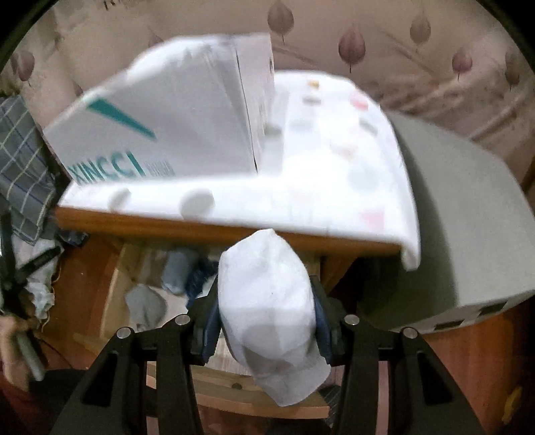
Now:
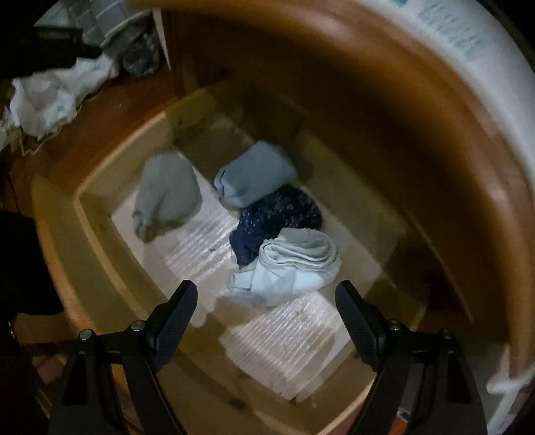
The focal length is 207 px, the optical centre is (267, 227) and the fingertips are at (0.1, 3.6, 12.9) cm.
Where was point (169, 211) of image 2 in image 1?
[152, 315]
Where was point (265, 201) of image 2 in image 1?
[190, 280]
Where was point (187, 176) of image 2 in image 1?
[149, 293]
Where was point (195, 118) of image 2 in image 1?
[134, 262]
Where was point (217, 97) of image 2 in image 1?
[135, 242]
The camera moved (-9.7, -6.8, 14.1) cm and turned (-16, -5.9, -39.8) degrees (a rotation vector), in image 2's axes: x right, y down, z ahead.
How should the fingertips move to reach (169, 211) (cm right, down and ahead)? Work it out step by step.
Same point in image 1: (152, 315)
Lens distortion: large, but it mostly cancels out here
Corrected for the turn = (152, 315) rotated by (16, 5.9, 39.8) degrees = (171, 176)
Disparity in y = 176 − 211 = -35 px
Pixels from centre = 176 − 227 = -51 px
Depth = (focal length × move down − pixels from centre × move ahead) ÷ disparity = (207 × (-6.8) − (-51) × 14.1) ÷ (-35) = (-1407.6 − (-719.1)) ÷ (-35) = -688.5 ÷ (-35) = 19.7 cm
Right of the camera ≈ -10.1 cm
Down from the camera ≈ -1.6 cm
Offset = (right, down, depth) − fingertips = (-10.1, -1.6, 19.7) − (0.1, 3.6, 12.9) = (-10.2, -5.2, 6.8) cm
Would closing now pinch that exact spot? no
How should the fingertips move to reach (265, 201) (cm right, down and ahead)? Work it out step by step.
Same point in image 1: (190, 280)
Lens distortion: too large to triangulate
Depth ≈ 20.7 cm
Right of the camera = (x − centre x) × depth ÷ focal length = (265 − 267) × 20.7 ÷ 207 = -0.2 cm
Down from the camera = (y − centre y) × depth ÷ focal length = (201 − 227) × 20.7 ÷ 207 = -2.6 cm
Offset = (right, down, depth) − fingertips = (-0.2, -2.6, 20.7) − (0.1, 3.6, 12.9) = (-0.3, -6.2, 7.8) cm
Would closing now pinch that exact spot? no
